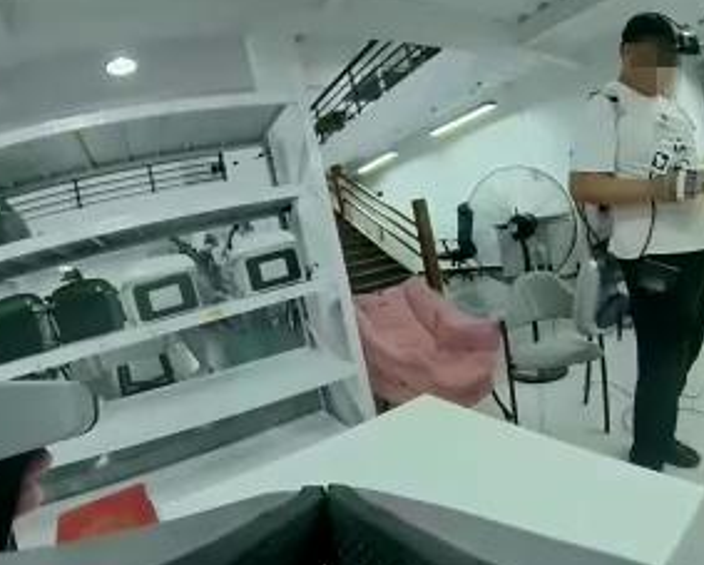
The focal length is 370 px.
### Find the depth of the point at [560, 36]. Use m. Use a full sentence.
The point at [560, 36] appears at a camera distance of 3.15 meters.

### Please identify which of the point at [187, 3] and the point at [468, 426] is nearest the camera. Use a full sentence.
In the depth comparison of the point at [187, 3] and the point at [468, 426], the closer one is the point at [468, 426].

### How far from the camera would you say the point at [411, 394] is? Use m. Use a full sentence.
Seen from the camera, the point at [411, 394] lies at a depth of 1.79 meters.

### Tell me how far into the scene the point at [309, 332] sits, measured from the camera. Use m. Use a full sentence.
Looking through the camera, the point at [309, 332] is about 2.15 meters away.

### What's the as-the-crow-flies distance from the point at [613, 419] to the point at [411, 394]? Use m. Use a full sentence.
Between the point at [613, 419] and the point at [411, 394], the distance is 1.10 meters.

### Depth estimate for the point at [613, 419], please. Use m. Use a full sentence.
The point at [613, 419] is at a depth of 1.69 meters.

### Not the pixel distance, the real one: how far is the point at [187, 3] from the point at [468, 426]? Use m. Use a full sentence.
The straight-line distance between the point at [187, 3] and the point at [468, 426] is 2.48 meters.

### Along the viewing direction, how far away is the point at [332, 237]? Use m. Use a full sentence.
In camera coordinates, the point at [332, 237] has a depth of 1.64 meters.

